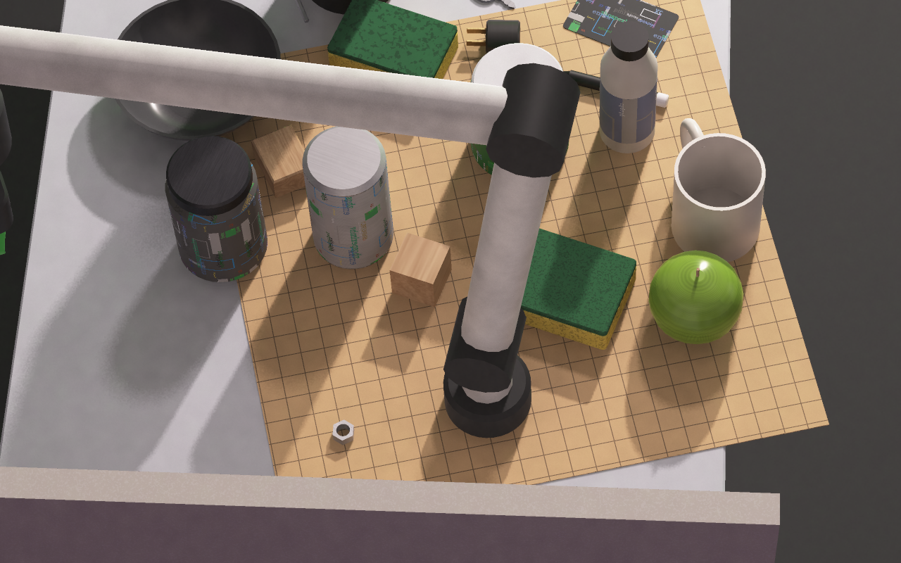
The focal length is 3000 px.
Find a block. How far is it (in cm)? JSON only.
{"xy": [280, 160], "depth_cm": 247.7}
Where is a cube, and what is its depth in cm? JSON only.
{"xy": [420, 269], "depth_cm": 240.7}
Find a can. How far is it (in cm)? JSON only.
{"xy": [348, 197], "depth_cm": 235.1}
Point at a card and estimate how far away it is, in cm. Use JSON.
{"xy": [614, 12], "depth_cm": 256.9}
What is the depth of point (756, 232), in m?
2.436
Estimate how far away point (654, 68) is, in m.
2.420
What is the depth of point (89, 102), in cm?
254.5
